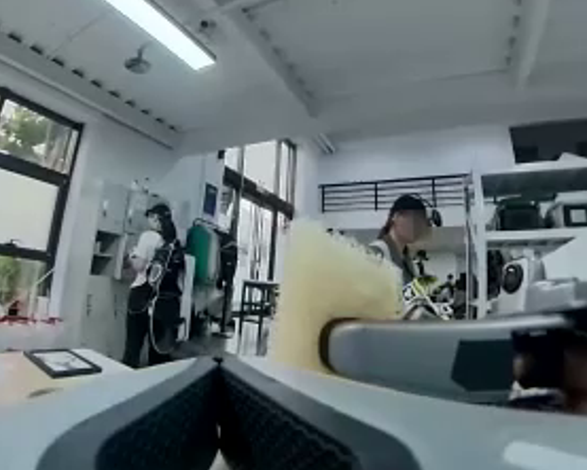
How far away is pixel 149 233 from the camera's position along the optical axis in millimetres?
2457

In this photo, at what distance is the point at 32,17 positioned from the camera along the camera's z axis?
5.547 feet

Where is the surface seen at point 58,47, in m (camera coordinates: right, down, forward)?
(-2.086, -1.725, 2.105)

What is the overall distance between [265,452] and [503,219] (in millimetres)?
2450

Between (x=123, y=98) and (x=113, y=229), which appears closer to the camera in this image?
(x=113, y=229)

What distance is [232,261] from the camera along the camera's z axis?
181.99 inches

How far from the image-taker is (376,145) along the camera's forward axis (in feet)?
18.70

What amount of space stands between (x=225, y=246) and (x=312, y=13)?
330.4cm

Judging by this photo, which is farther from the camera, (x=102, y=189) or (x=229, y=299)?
(x=229, y=299)

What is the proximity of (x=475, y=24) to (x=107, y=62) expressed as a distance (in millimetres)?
3219

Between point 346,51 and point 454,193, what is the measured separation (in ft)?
11.76

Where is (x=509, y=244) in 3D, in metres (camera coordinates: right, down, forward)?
(1.452, 0.086, 2.060)

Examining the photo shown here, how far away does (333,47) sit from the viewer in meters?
2.45

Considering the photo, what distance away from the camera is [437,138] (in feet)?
17.50

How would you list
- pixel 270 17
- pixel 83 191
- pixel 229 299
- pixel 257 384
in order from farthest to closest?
pixel 229 299
pixel 83 191
pixel 270 17
pixel 257 384

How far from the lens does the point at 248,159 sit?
17.015 feet

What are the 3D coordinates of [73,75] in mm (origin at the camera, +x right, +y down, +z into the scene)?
(-2190, -1636, 2498)

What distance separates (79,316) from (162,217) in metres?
1.22

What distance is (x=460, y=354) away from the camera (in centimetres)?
11.1

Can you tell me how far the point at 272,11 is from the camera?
2011mm

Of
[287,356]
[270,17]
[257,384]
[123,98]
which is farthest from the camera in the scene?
[123,98]

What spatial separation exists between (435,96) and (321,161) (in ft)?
10.21

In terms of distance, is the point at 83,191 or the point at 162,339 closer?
the point at 162,339
